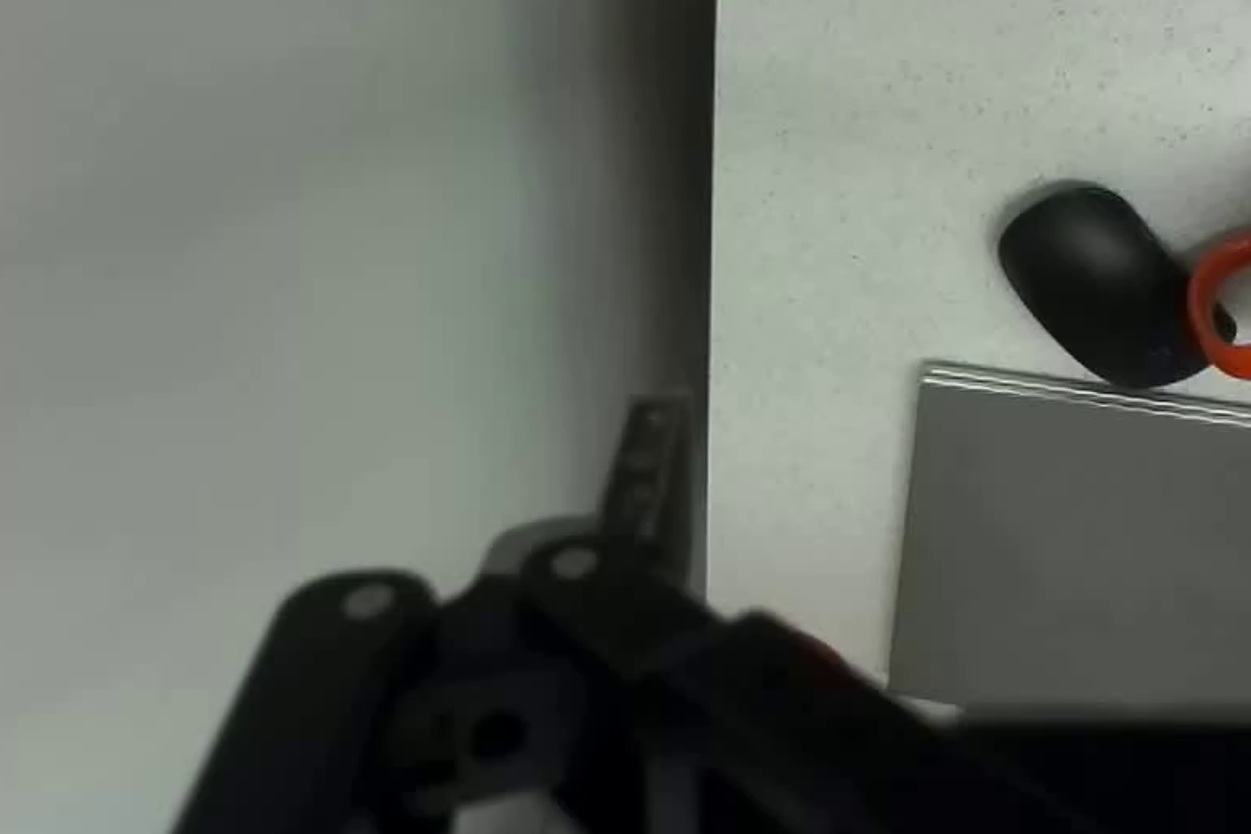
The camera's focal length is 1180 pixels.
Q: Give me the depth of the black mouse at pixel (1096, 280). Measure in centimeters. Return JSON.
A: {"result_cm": 48.8}
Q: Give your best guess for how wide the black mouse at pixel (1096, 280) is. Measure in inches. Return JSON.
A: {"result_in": 2.4}
